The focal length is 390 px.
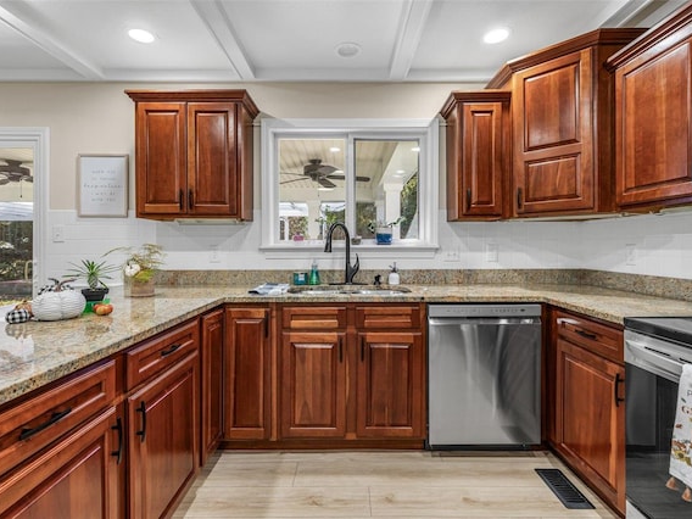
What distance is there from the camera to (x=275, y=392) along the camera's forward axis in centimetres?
238

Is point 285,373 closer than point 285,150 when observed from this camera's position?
Yes

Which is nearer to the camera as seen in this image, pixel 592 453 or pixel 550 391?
pixel 592 453

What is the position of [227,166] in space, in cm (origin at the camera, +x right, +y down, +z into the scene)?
(-81, -64, 268)

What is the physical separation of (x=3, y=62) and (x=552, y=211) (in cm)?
401

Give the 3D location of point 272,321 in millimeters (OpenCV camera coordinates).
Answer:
(-448, 373, 2394)

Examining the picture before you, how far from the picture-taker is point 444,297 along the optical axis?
236cm

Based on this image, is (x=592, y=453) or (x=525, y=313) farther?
(x=525, y=313)

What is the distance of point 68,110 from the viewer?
306 centimetres

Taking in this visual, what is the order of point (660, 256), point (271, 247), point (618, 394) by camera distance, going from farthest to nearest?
point (271, 247) > point (660, 256) > point (618, 394)

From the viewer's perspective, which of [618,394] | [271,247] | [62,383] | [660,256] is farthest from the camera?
[271,247]

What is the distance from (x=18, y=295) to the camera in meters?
3.47

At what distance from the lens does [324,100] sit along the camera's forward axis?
10.2 feet

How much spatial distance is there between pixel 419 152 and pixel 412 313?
1429 millimetres

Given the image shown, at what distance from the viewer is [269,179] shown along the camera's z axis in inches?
123

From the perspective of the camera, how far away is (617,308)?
6.25ft

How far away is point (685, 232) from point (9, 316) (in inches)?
128

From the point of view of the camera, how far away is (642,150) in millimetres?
1972

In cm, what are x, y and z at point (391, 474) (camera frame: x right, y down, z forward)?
(25, 119, 218)

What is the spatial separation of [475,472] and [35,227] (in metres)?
3.55

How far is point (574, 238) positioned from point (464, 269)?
88 cm

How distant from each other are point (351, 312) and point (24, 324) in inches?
60.9

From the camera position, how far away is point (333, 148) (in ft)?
10.6
